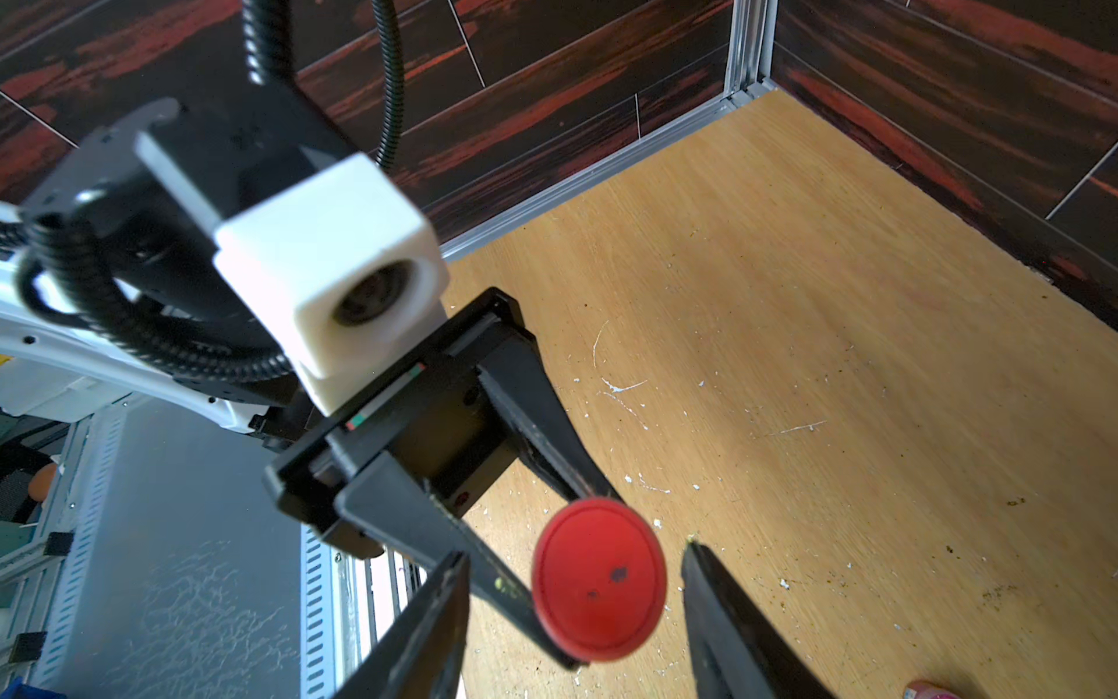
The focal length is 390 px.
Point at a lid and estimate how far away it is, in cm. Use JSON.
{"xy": [598, 583], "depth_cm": 9.4}
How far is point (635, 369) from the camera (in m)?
0.475
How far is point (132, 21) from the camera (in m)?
0.411
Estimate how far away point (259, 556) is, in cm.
50.0
